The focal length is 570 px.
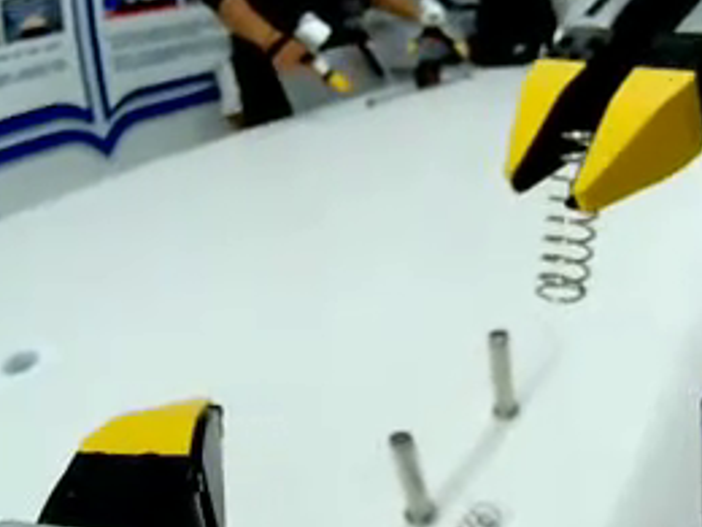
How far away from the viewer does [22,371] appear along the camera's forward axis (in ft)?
1.468

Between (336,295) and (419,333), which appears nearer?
(419,333)

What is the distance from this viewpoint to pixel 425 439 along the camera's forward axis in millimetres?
327

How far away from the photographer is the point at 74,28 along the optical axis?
1.936m

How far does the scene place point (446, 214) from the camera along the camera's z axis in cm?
64.1

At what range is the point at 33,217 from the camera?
909mm

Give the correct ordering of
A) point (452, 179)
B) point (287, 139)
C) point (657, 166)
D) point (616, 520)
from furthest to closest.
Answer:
point (287, 139), point (452, 179), point (616, 520), point (657, 166)

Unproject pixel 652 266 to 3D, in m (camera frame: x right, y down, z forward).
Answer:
(0.253, 0.011, 0.442)

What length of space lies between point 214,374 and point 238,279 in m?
0.163

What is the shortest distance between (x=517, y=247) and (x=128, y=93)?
2.100 m

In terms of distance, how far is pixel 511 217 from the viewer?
602 millimetres

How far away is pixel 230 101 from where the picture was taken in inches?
96.78

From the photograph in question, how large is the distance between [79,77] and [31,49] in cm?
24.0

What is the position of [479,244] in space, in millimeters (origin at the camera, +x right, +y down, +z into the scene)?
(125, -17, 551)

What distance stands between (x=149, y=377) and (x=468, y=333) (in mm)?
248

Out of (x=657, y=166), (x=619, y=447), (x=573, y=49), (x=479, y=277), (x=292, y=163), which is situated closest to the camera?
(x=657, y=166)

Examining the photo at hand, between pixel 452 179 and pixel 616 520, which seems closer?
pixel 616 520

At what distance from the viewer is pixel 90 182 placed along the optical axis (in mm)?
2160

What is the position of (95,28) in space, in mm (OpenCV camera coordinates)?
(-1064, -867, 2007)

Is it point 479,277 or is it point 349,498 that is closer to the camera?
point 349,498

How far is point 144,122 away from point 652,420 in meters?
2.349

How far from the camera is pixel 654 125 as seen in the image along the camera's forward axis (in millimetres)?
133

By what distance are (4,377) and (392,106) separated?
3.536ft
